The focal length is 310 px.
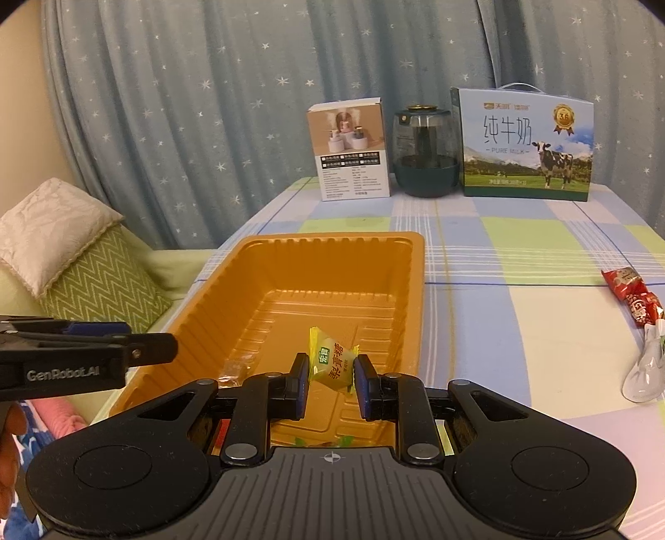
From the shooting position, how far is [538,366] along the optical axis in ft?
0.742

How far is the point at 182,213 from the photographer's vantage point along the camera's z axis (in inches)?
39.88

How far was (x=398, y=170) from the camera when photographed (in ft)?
1.766

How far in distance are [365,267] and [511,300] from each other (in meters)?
0.166

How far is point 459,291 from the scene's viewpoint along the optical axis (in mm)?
324

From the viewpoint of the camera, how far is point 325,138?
520mm

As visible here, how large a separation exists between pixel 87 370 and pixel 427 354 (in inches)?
10.07

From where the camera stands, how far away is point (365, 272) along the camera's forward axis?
338mm

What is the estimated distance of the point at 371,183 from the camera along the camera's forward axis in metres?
0.556

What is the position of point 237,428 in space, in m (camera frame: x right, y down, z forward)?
(-0.022, 0.033, 0.065)

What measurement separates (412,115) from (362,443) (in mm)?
490

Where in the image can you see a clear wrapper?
[646,370]

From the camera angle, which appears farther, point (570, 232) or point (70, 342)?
point (570, 232)

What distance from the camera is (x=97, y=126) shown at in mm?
804

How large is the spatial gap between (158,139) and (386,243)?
947mm

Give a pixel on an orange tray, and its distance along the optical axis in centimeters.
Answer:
(333, 243), 33.6 centimeters

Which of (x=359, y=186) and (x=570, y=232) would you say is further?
(x=359, y=186)

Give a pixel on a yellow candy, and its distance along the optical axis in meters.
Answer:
(331, 362), 0.140 meters

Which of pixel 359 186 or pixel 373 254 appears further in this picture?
pixel 359 186

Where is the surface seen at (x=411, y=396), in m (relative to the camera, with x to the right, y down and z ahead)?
(0.022, 0.031, 0.082)
